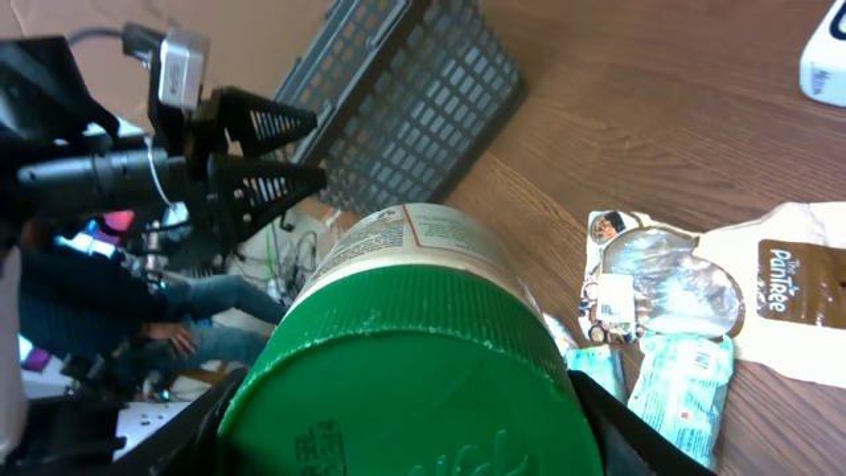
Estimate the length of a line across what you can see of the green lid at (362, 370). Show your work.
Actual size ≈ 4.9 cm
Edges: (251, 370), (565, 370)
Size in pixels = 565 − 251 = 314 px
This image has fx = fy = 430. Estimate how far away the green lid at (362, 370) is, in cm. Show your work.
Distance = focal length × actual size / size in pixels = 430 × 4.9 / 314 = 6.7 cm
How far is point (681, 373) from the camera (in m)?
0.386
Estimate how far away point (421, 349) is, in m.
0.061
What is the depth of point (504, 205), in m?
0.657
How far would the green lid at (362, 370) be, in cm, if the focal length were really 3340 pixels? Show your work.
Distance = focal length × actual size / size in pixels = 3340 × 4.9 / 314 = 52.1 cm
